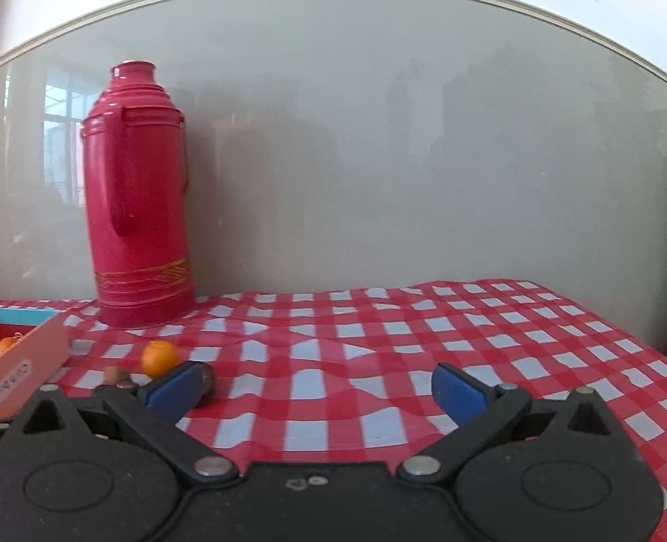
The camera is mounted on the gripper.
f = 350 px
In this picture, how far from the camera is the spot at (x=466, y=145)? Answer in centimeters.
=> It's 54.0 cm away.
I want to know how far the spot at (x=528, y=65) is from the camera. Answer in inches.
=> That's 20.0 in.
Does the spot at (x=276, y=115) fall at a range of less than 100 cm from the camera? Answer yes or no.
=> Yes
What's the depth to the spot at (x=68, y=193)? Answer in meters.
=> Looks like 0.501 m.
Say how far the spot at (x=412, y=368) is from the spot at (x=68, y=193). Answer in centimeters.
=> Roughly 63.2 cm in a straight line.
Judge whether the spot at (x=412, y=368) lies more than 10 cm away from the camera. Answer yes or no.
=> Yes
